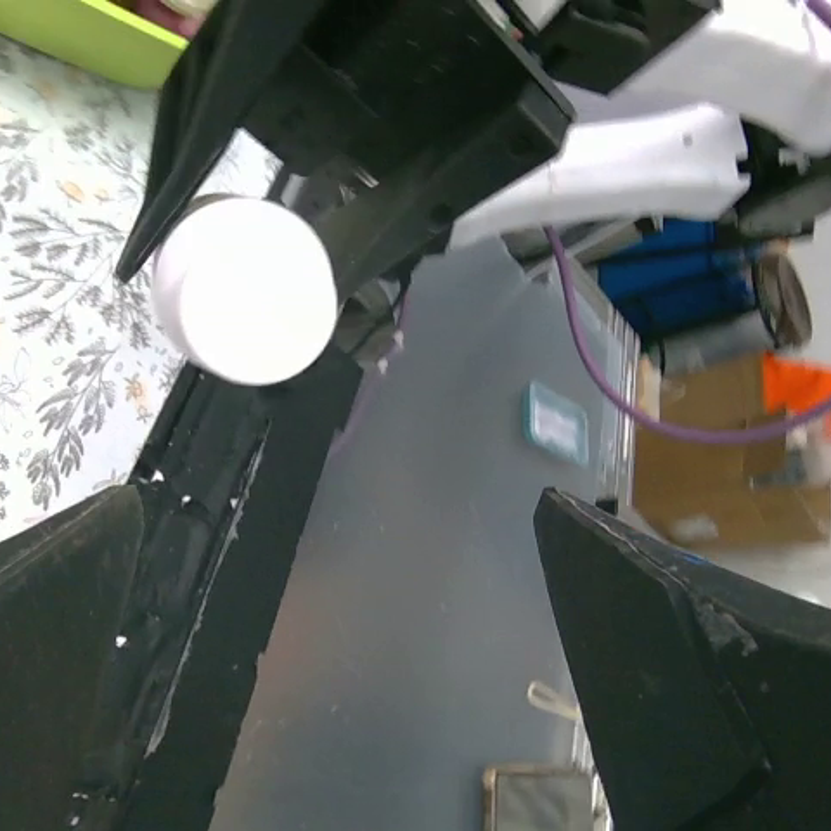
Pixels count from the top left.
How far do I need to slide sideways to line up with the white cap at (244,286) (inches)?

Maybe 0.9 inches to the left.

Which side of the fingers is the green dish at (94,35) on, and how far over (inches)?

Roughly 5.8 inches to the left.

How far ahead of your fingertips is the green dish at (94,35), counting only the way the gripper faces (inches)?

Still 13.6 inches.

